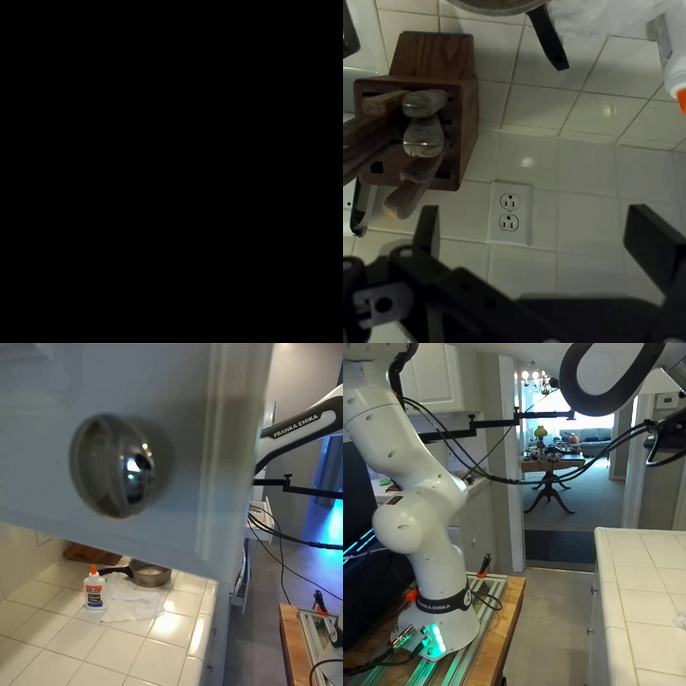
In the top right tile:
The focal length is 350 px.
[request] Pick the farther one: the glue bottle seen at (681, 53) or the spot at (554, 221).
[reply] Probably the spot at (554, 221).
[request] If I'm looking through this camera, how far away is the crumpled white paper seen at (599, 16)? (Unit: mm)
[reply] Somewhere near 430mm.
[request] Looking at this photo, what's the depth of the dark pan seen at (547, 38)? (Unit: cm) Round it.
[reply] 42cm or so.
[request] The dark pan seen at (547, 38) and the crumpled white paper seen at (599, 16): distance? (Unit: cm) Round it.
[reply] Around 7cm, point to point.
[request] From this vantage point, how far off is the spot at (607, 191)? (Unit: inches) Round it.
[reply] 26in or so.
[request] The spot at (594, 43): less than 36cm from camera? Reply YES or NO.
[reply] NO
